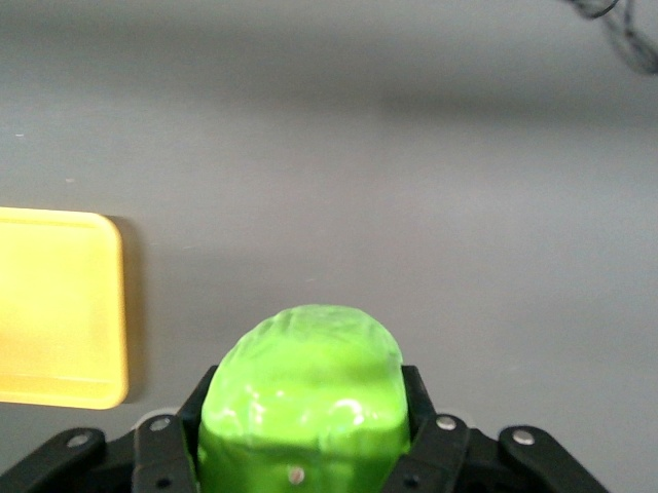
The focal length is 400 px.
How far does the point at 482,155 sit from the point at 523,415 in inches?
13.78

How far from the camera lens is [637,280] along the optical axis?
1.612 feet

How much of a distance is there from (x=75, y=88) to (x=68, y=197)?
134 mm

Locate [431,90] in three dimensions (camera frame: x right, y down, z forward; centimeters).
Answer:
(11.6, -18.3, 46.2)

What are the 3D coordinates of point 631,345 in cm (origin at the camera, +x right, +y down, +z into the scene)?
(38.6, 12.6, 50.7)

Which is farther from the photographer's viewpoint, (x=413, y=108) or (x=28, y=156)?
(x=28, y=156)

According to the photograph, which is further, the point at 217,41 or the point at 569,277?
the point at 569,277

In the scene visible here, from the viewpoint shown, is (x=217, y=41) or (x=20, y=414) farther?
(x=20, y=414)

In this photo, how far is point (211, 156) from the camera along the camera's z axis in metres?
0.49

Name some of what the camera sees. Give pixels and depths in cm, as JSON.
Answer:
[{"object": "tray", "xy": [62, 308], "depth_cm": 53.0}, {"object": "green fruit", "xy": [303, 395], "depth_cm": 10.3}]

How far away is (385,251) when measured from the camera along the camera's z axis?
498 mm

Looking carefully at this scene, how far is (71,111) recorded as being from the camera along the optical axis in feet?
1.59

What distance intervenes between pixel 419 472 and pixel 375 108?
439 millimetres

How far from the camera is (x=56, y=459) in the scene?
10.0 centimetres

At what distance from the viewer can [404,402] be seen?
11.3cm

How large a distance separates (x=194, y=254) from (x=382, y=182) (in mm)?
255

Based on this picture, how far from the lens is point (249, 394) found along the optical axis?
0.10m

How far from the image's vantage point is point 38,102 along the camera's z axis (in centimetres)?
48.4
